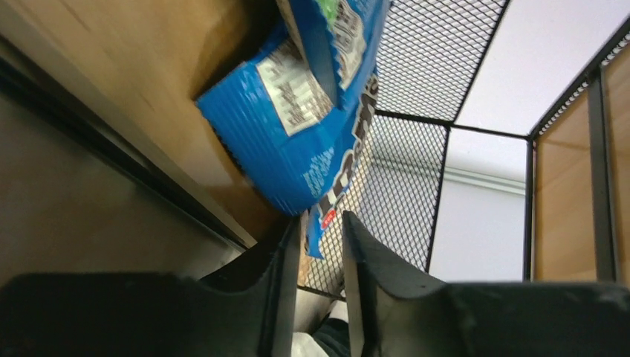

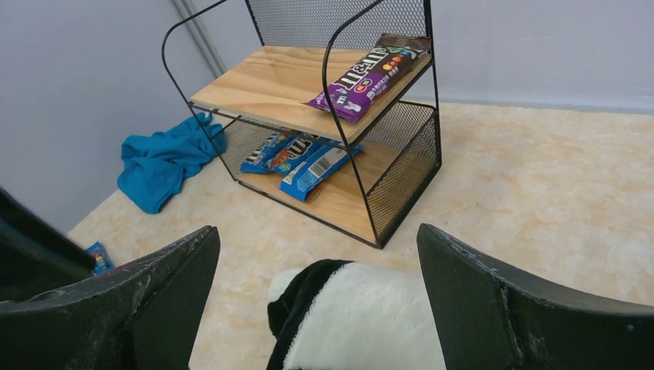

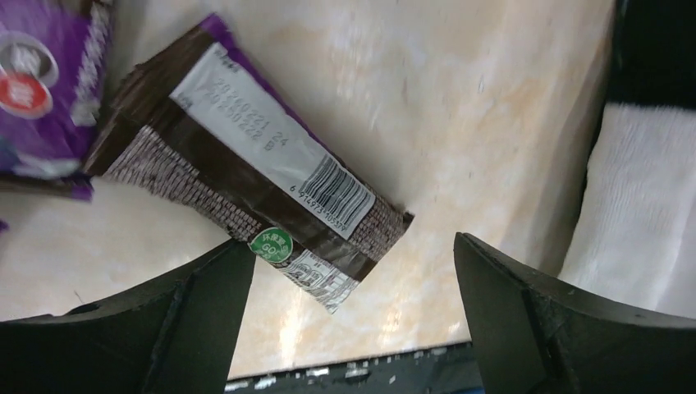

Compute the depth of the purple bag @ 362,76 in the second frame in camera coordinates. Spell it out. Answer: Thirty-two centimetres.
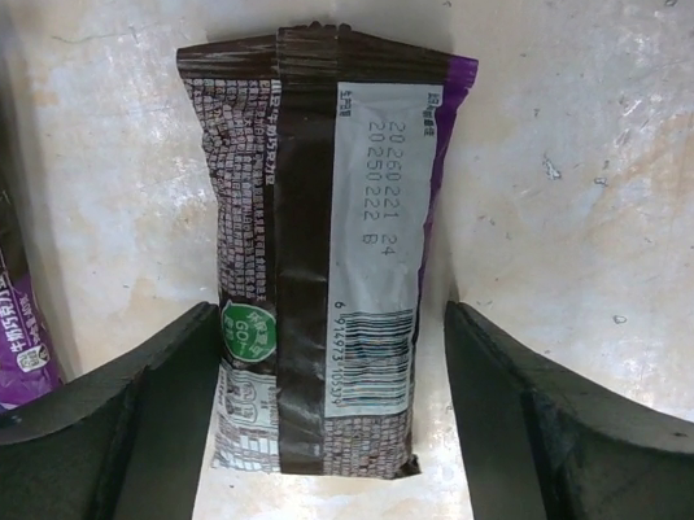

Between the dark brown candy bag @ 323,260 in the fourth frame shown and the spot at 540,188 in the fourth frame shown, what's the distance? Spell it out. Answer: Five centimetres.
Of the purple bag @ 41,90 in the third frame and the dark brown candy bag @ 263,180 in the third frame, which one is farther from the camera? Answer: The dark brown candy bag.
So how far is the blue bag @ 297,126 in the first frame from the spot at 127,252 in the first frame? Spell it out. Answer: Five centimetres.
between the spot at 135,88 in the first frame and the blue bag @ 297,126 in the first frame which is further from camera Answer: The blue bag @ 297,126 in the first frame.
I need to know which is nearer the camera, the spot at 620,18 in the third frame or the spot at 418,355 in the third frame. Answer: The spot at 620,18 in the third frame.
